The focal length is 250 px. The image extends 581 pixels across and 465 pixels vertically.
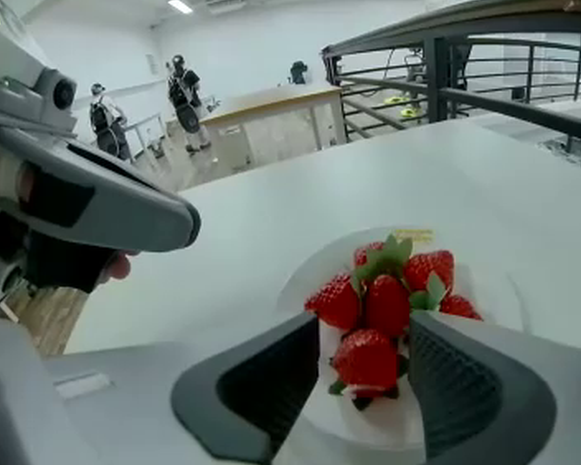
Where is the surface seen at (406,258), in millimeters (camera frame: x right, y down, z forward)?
(73, 18, 148)

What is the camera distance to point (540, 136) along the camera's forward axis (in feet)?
6.491

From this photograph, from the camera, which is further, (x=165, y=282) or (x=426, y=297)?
(x=165, y=282)

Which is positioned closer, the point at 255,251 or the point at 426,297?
the point at 426,297

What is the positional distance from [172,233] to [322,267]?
0.345ft

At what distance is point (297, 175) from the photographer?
366 millimetres

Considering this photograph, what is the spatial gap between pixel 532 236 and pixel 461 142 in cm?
22.6

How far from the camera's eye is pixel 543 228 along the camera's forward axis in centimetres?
14.7

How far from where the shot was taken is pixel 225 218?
33.2cm

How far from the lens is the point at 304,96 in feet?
4.136

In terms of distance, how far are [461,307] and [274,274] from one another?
154 millimetres

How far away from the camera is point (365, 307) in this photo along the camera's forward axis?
14.4 centimetres

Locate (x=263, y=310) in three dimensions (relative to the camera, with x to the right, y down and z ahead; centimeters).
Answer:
(-2.2, 6.1, 20.0)

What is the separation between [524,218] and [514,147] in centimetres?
18.0

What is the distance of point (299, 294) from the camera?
0.182m

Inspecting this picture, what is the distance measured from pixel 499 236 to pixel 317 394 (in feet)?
0.610

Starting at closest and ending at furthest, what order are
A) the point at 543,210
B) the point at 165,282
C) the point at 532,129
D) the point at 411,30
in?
the point at 543,210 → the point at 165,282 → the point at 411,30 → the point at 532,129

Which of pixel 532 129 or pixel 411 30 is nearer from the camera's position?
pixel 411 30

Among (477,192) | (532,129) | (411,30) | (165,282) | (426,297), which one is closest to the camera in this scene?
(426,297)

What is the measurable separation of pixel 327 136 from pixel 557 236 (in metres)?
2.536

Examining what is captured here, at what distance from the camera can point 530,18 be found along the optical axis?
0.190 meters

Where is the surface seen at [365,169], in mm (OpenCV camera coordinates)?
(101, -87, 323)

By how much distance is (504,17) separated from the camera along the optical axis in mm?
238
